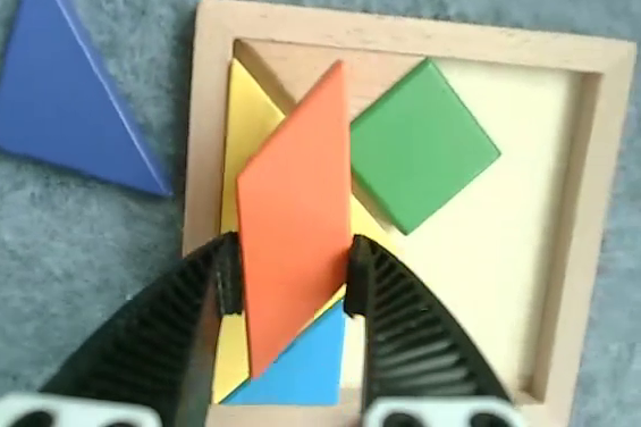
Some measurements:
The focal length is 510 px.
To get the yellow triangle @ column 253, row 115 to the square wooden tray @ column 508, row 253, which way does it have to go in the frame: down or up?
down

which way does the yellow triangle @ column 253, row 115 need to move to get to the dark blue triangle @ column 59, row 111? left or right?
left

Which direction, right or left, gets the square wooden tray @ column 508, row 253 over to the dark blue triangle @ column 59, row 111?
left

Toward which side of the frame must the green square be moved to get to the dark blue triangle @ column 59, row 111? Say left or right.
left

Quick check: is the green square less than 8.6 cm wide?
yes

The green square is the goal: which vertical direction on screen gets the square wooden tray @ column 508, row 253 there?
up

